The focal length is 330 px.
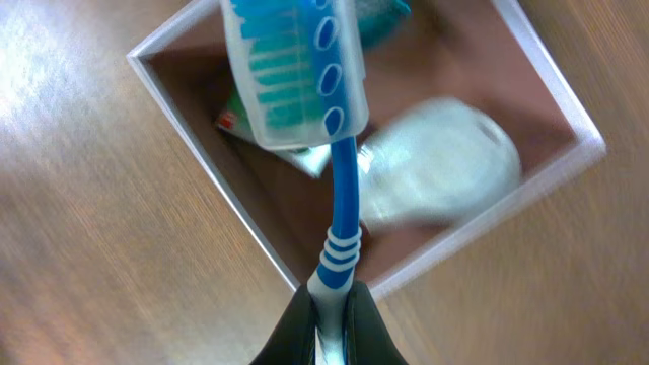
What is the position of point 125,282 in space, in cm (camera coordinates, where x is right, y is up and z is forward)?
(-17.4, -9.0, 28.9)

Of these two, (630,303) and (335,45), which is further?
(630,303)

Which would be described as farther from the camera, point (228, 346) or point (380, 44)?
point (228, 346)

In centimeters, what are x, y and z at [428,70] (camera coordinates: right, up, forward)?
(8.7, 9.1, 26.8)

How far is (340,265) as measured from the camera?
86 mm

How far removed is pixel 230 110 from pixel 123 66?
0.368 feet

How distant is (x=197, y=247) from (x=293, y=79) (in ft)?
0.82

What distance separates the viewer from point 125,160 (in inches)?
11.14

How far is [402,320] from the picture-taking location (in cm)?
28.3

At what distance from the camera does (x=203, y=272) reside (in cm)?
28.6

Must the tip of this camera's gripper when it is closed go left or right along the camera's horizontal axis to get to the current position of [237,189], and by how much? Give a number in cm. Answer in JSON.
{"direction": "left", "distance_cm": 5.2}

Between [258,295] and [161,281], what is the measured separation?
86 mm

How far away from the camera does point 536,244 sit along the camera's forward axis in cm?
27.6

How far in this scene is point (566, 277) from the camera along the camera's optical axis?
0.28 metres

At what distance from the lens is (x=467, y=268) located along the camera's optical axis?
278 mm

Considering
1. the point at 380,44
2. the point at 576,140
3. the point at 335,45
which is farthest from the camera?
the point at 380,44

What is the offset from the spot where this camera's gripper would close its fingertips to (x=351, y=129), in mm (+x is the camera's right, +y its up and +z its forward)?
(7, 47, -18)

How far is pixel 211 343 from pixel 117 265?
108mm

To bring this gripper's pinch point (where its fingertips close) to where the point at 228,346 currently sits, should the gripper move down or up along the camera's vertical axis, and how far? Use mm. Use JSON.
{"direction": "down", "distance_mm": 111}

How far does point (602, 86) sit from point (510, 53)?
0.14 meters

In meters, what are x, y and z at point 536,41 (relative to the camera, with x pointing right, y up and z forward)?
(0.117, 0.076, 0.177)

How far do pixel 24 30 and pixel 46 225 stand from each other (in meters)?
0.17

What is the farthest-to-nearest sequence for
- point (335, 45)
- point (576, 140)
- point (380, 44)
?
point (380, 44) > point (576, 140) > point (335, 45)

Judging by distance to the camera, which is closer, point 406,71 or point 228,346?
point 406,71

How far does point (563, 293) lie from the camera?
10.91 inches

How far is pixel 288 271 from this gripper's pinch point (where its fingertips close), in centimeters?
10.4

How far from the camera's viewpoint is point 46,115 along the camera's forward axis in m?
0.28
